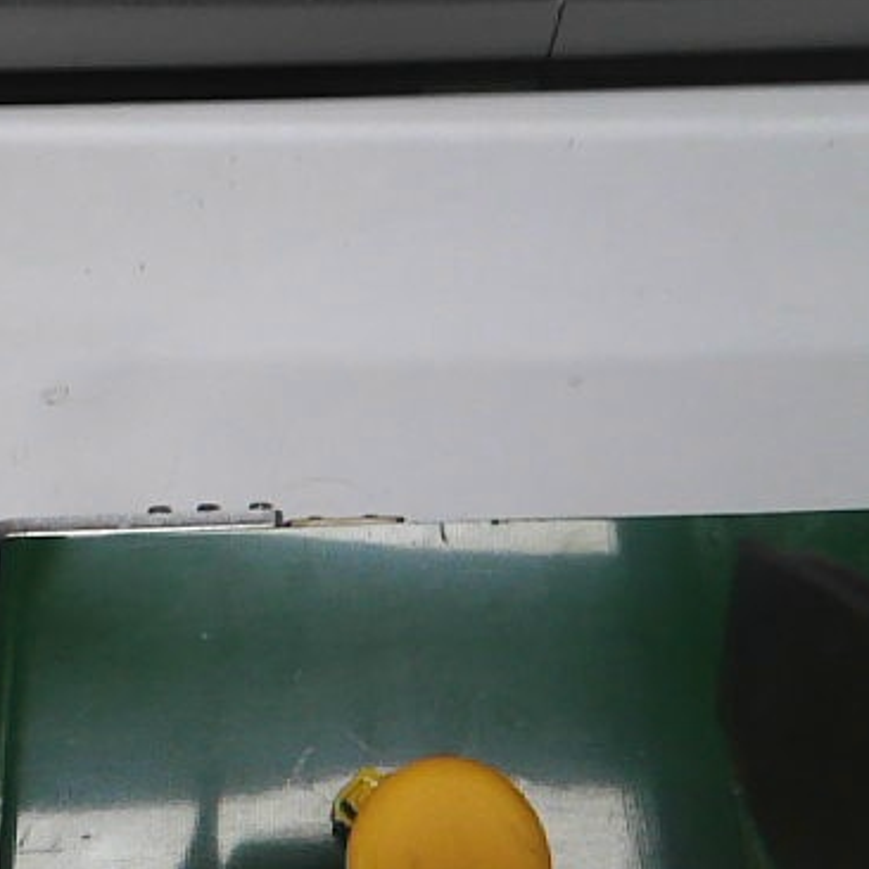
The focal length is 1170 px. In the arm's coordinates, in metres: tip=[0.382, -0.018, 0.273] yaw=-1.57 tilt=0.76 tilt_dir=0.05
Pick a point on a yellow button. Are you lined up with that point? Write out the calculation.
Yellow button: pixel (449, 858)
Spot straight below the gripper: (322, 799)
Gap right in the image ≈ 0.021 m
Gap up in the image ≈ -0.013 m
Image right, in the arm's axes = (cos(yaw), sin(yaw)) = (cos(-1.57), sin(-1.57)) = (0.001, -1.000)
Image up, in the arm's axes = (-sin(yaw), cos(yaw)) = (1.000, 0.001)
Move = gap right × image right + gap up × image up = 0.021 × (0.001, -1.000) + (-0.013) × (1.000, 0.001) = (-0.013, -0.021) m
Target = tip + move = (0.382, -0.018) + (-0.013, -0.021) = (0.369, -0.039) m
Distance to move = √((-0.013)² + (-0.021)²) = 0.025 m
Lined up (within 0.02 m)? 0.025 ≥ 0.02, so no
